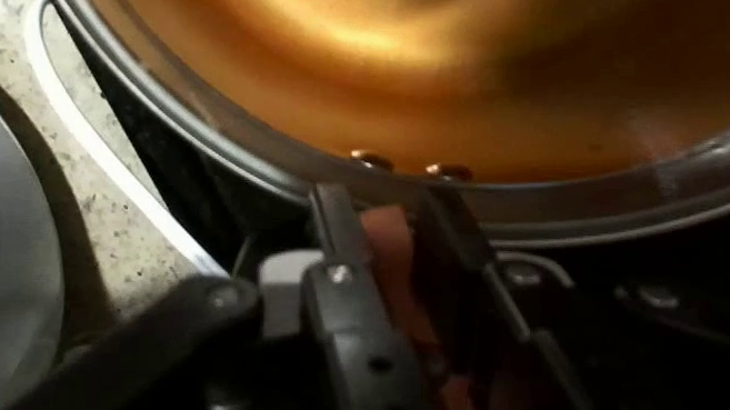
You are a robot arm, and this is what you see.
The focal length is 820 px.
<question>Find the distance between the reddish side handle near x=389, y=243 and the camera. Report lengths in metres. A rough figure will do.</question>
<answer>0.16 m</answer>
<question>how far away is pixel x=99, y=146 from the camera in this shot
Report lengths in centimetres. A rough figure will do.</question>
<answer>28 cm</answer>
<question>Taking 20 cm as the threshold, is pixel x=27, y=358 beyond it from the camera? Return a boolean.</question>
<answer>True</answer>
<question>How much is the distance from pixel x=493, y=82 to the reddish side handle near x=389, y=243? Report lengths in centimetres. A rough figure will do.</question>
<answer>14 cm</answer>
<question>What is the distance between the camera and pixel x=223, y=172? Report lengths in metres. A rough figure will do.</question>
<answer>0.34 m</answer>
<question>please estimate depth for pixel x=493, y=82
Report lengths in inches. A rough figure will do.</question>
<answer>11 in</answer>
